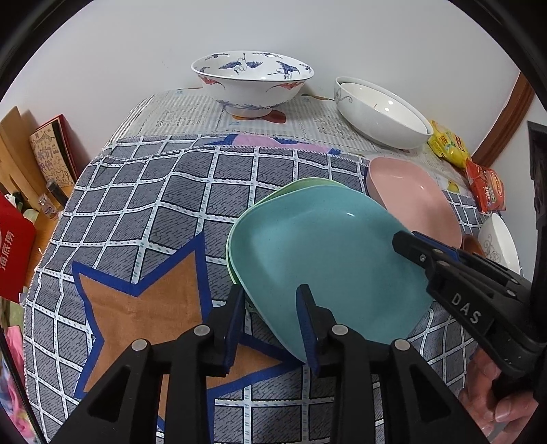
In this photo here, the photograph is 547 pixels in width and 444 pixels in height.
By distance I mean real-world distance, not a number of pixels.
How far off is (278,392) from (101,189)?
0.267m

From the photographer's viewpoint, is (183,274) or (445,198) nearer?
(183,274)

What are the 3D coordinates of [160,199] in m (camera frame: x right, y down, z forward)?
(-0.095, -0.033, 0.164)

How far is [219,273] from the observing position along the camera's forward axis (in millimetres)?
158

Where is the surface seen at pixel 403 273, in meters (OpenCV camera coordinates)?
(0.107, 0.028, 0.142)

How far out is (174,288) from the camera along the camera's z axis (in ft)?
0.454

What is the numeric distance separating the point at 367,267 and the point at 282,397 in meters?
0.120

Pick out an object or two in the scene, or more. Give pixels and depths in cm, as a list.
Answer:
- green plate [308, 184]: 18.4 cm
- teal plate [328, 260]: 15.8 cm

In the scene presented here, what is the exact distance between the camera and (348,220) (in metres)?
0.170

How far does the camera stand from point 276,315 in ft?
0.436

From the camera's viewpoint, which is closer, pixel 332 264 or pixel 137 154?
pixel 332 264

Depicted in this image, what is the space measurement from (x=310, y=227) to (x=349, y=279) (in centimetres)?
5.2

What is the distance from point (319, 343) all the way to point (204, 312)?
9.3 centimetres

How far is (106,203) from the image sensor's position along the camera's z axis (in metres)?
0.171

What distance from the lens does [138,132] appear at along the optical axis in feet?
0.782

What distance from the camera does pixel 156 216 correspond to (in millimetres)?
156

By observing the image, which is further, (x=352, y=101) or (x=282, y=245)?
(x=352, y=101)

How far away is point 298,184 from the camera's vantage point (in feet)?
0.600
